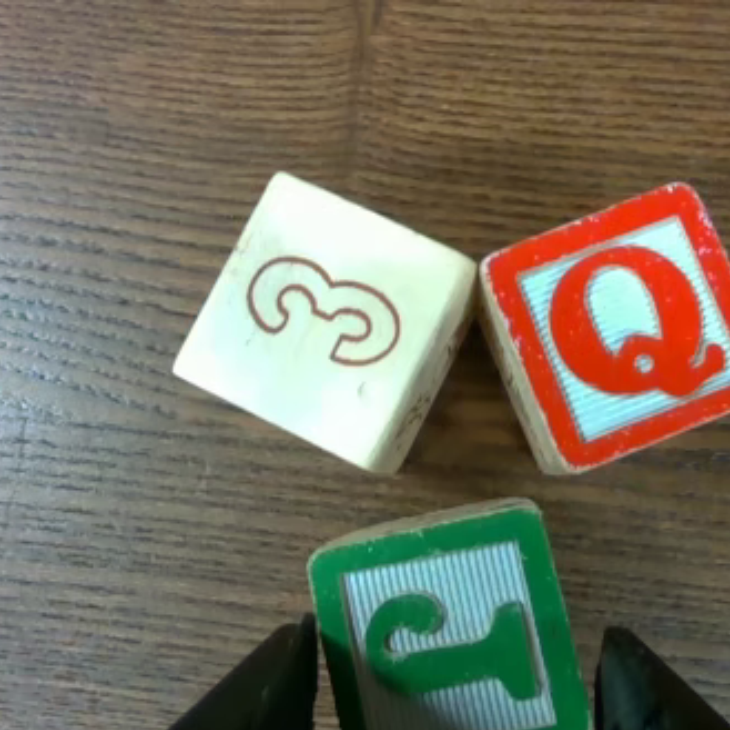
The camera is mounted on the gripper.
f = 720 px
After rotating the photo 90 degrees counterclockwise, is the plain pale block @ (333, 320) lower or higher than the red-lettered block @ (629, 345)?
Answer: lower
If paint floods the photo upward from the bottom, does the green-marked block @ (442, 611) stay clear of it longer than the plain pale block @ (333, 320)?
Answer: no
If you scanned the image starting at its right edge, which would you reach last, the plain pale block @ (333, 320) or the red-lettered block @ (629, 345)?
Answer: the plain pale block
